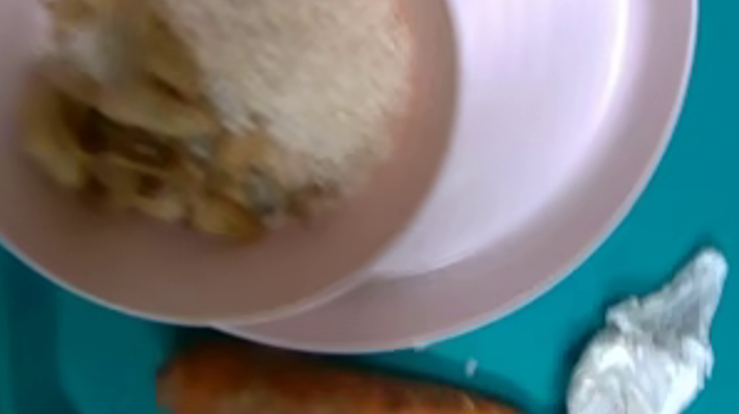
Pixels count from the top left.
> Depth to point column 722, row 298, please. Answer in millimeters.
about 261mm
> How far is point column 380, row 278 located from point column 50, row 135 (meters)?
about 0.099m
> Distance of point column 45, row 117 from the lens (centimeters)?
about 21.1cm
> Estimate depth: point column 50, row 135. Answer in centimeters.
about 21.0cm
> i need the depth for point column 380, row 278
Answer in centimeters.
about 24.9cm
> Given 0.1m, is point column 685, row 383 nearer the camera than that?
no
